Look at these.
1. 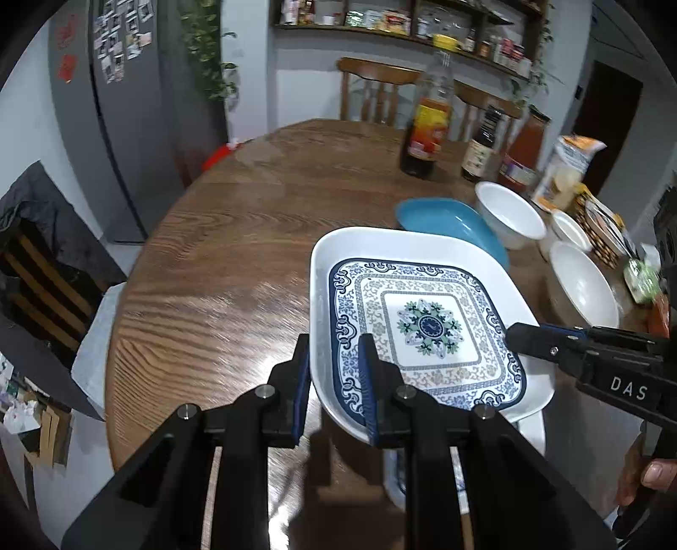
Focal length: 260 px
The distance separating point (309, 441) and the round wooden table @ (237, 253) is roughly 197 mm.
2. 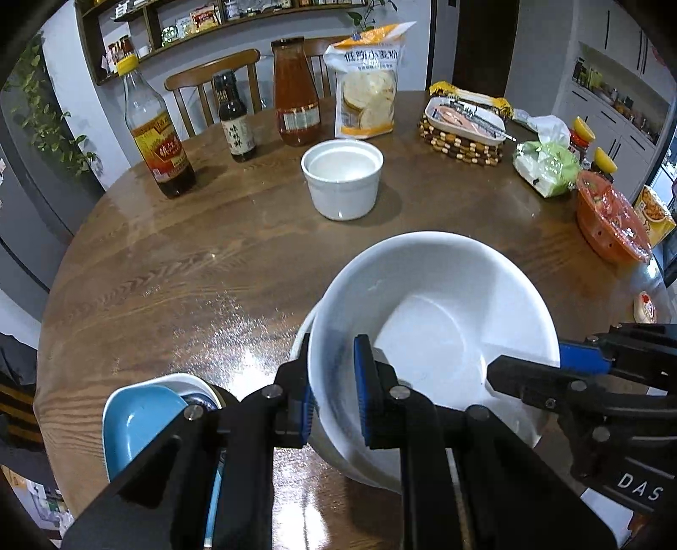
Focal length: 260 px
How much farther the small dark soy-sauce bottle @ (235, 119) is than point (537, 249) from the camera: 58 mm.
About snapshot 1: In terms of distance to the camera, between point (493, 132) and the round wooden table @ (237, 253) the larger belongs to point (493, 132).
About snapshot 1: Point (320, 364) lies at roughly 116 mm from the camera.
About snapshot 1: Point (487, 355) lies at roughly 136 mm from the camera.
